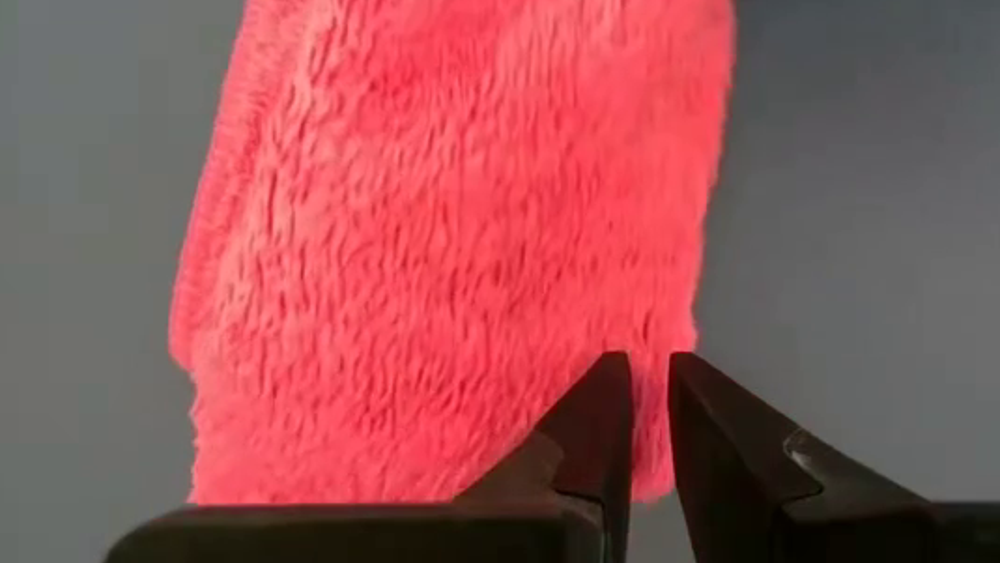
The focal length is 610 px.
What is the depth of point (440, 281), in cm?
10.3
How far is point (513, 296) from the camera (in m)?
0.104
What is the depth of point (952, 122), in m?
0.148
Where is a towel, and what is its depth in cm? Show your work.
Location: (443, 242)
Edges: (191, 218), (701, 218)
Size in pixels = 701 - 191 = 510 px
Physical size ≈ 9.1 cm
Depth = focal length × physical size / size in pixels = 610 × 9.1 / 510 = 10.9 cm
